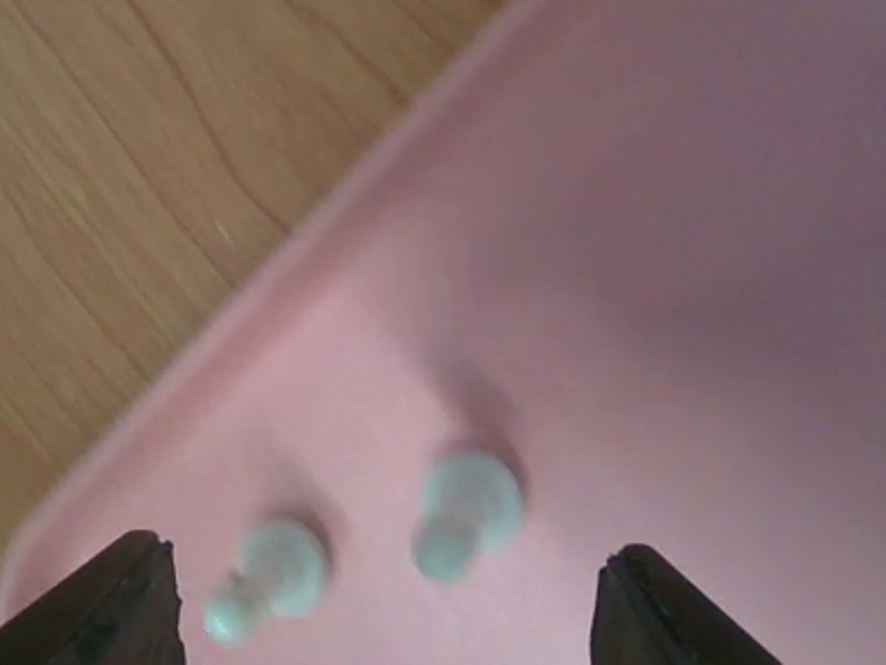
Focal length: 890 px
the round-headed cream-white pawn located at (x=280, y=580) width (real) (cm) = 1.4
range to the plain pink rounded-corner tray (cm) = 12.0
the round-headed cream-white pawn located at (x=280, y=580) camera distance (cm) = 14.5
